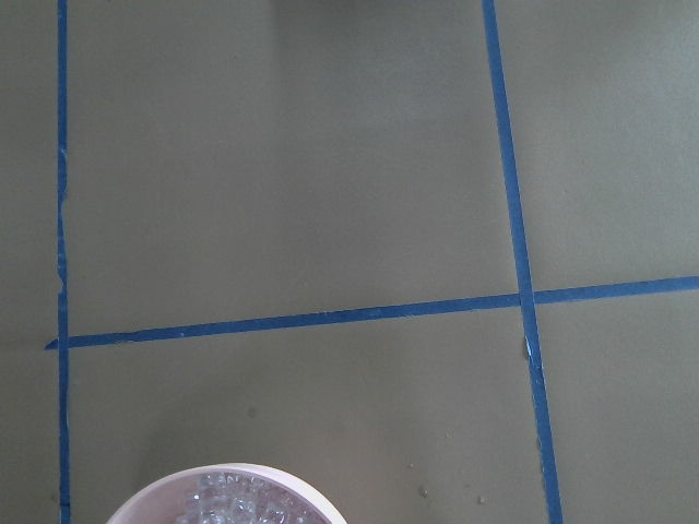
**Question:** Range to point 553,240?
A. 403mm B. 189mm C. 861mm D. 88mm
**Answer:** A

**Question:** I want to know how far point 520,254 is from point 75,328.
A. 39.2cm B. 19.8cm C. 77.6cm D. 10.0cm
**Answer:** A

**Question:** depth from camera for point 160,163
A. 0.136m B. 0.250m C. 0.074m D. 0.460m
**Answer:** D

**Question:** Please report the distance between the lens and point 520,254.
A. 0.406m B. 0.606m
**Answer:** A

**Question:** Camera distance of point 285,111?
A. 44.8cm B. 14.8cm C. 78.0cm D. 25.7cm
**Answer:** A

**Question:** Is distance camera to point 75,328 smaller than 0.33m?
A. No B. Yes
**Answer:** A

